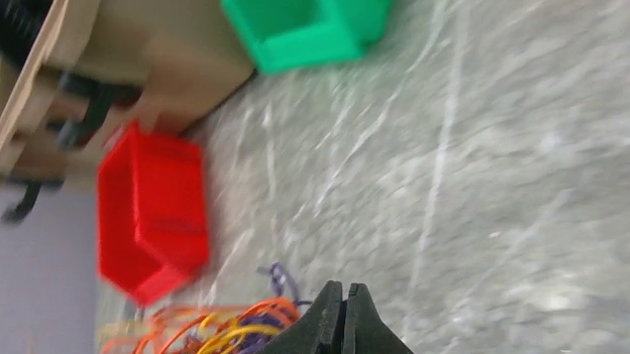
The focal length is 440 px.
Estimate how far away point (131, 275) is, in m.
0.510
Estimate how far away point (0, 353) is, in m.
0.660
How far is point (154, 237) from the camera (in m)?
0.434
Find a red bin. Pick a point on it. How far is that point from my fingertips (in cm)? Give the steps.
Where the fingertips would meet: at (346, 291), depth ≈ 14.9 cm
Red bin: at (151, 210), depth ≈ 44.2 cm
Ahead = object depth - fingertip depth = 44.2 - 14.9 = 29.3 cm
Right of the fingertips ≈ -20.9 cm
Down from the fingertips ≈ -4.5 cm
Straight-line distance = √(ahead² + right² + down²) = √(29.3² + (-20.9)² + (-4.5)²) = 36.3 cm
